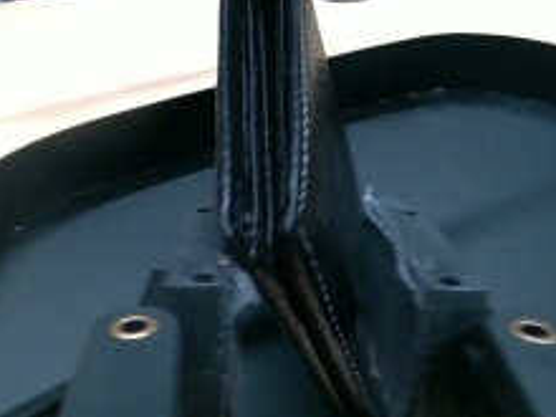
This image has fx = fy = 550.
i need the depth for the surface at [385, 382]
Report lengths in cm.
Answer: Maybe 9.1 cm.
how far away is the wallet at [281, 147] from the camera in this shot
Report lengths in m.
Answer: The wallet at [281, 147] sits about 0.075 m away.
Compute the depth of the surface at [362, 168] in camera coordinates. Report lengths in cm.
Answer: Estimated at 23.1 cm.
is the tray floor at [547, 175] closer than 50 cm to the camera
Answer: Yes
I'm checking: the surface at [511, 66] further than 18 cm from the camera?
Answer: Yes
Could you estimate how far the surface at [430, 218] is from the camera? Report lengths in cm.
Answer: Approximately 21.0 cm.
